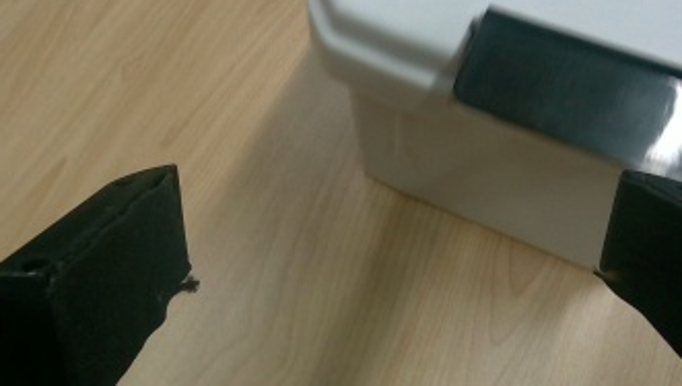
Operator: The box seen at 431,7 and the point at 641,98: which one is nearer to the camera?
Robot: The point at 641,98.
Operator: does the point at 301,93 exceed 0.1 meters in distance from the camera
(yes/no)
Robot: Yes.
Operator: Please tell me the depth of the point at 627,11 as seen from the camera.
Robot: Approx. 0.124 meters.
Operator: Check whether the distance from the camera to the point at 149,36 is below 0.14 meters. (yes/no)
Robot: No.
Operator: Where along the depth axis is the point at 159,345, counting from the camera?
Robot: Approx. 0.242 meters.
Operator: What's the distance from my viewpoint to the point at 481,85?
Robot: Approx. 0.117 meters.
